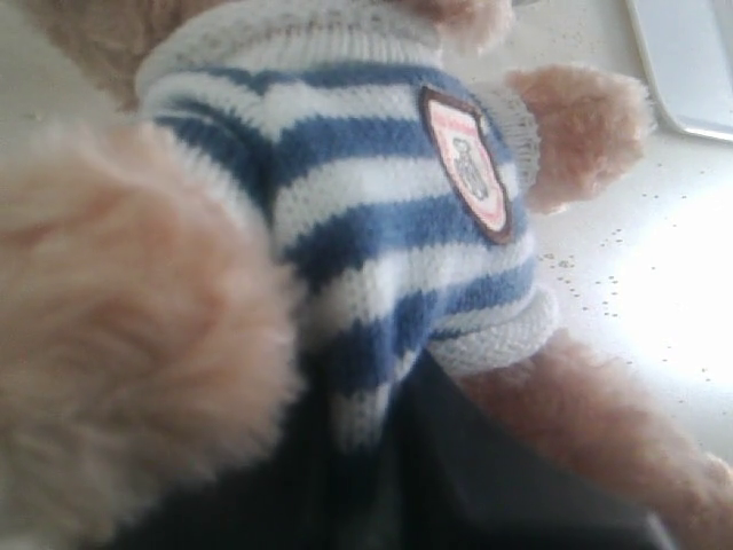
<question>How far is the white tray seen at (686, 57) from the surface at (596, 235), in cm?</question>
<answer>22.3 centimeters</answer>
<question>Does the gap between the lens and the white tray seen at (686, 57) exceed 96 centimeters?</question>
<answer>nope</answer>
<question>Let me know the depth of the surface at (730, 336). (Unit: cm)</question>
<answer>38.8 centimeters</answer>
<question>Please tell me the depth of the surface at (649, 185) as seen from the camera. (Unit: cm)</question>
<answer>38.0 centimeters</answer>
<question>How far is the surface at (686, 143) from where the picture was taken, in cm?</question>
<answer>42.1 centimeters</answer>
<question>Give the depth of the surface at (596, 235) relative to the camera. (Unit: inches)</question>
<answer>13.2 inches</answer>
